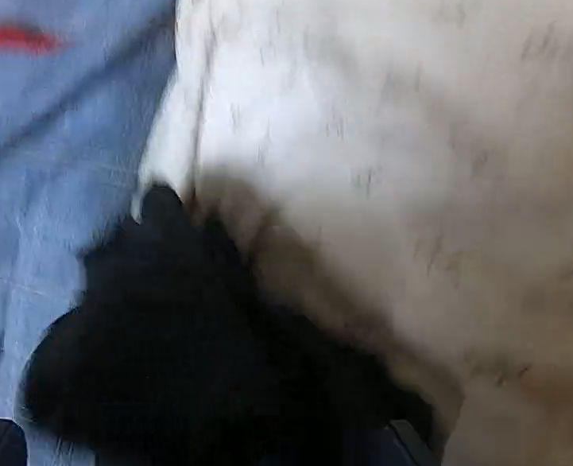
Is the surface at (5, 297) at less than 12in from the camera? no
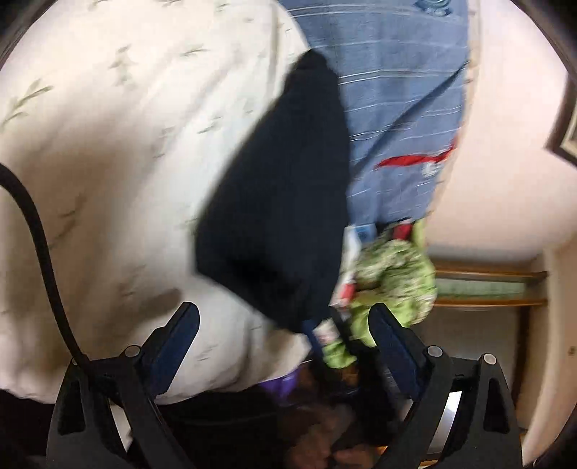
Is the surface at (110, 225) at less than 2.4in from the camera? no
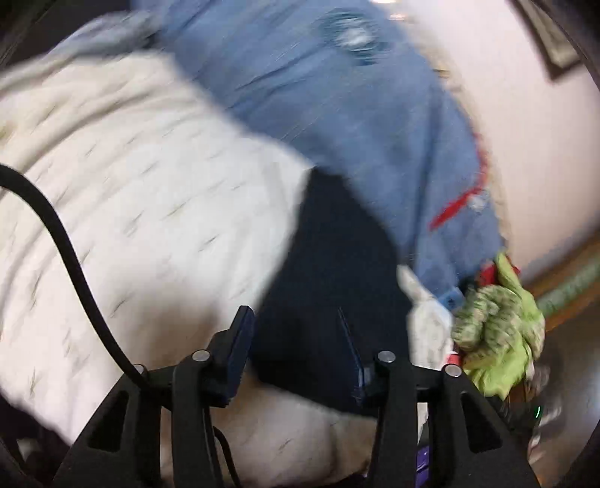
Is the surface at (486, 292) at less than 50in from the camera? yes
